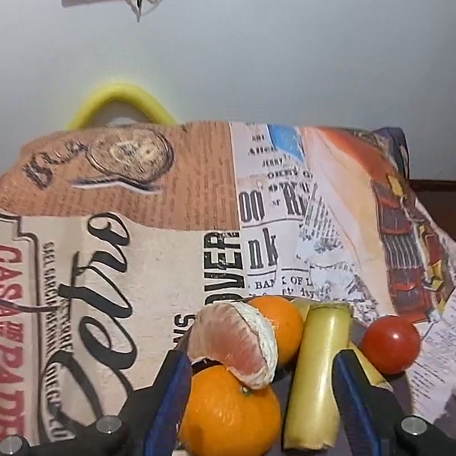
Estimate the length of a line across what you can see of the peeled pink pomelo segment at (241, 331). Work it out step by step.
Physical size: about 4.3 cm
Edge pixels: (225, 367), (253, 306)
Apparent size = sqrt((253 - 225)^2 + (367 - 306)^2) = 67 px
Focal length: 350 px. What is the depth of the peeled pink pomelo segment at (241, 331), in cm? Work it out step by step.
Distance from the camera = focal length * physical size / apparent size = 350 * 4.3 / 67 = 22.5 cm
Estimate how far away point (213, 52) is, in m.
1.034
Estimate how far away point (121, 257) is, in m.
0.336
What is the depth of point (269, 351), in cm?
19.5
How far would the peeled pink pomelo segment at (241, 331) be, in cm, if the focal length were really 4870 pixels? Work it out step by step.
Distance from the camera = focal length * physical size / apparent size = 4870 * 4.3 / 67 = 312.6 cm
